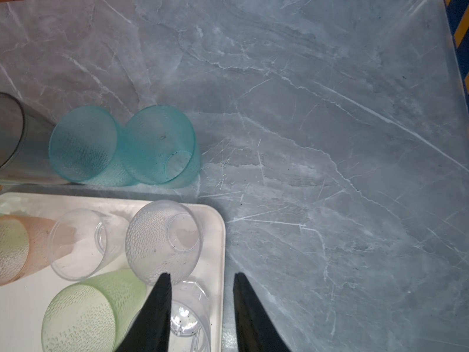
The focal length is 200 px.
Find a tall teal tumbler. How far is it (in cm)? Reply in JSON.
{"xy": [80, 164], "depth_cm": 20.7}
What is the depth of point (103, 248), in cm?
29.4
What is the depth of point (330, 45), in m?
0.323
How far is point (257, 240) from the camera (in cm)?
27.8
